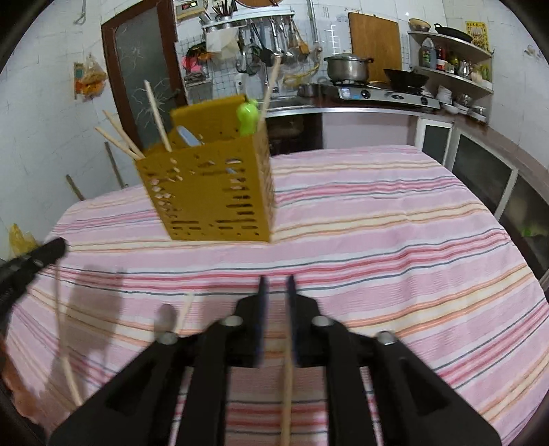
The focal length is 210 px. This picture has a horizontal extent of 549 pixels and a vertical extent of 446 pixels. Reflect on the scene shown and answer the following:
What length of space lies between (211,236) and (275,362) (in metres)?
0.17

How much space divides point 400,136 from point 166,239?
1.27 m

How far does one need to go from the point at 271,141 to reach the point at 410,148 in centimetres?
77.5

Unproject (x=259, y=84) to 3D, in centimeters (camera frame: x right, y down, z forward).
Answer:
(-10.4, -94.2, 118.8)

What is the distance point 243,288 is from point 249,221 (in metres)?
0.08

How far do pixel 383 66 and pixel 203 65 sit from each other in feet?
4.25

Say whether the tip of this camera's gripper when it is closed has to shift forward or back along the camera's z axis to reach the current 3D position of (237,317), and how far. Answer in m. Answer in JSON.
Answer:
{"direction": "back", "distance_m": 0.051}

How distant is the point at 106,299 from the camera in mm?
206

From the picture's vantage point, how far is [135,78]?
3.416 ft

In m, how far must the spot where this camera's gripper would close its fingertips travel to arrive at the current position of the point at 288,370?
0.07

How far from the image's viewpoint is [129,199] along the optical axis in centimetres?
39.3

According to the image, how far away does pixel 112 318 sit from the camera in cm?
18.4

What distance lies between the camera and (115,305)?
0.651ft

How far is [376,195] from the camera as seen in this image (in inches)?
11.44

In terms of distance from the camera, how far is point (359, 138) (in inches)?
39.32

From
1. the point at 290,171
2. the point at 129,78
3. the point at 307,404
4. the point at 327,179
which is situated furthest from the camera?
the point at 129,78

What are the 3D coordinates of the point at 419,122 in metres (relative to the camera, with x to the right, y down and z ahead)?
(0.806, -0.577, 0.876)

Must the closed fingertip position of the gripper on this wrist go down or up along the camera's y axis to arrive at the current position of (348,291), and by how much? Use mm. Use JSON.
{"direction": "down", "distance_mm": 26}

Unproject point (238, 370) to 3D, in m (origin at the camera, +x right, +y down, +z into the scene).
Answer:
(-0.031, 0.120, 0.144)

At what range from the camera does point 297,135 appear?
104.2 cm

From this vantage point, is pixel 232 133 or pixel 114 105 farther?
pixel 114 105

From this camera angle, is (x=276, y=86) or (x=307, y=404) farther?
(x=276, y=86)

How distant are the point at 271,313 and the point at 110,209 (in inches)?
17.22

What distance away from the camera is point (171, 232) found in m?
0.27

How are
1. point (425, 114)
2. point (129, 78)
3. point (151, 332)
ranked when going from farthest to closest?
point (129, 78), point (425, 114), point (151, 332)

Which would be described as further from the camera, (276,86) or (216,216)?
(276,86)

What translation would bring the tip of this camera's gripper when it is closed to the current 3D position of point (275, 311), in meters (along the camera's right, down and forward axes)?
(-0.001, 0.043, 0.055)
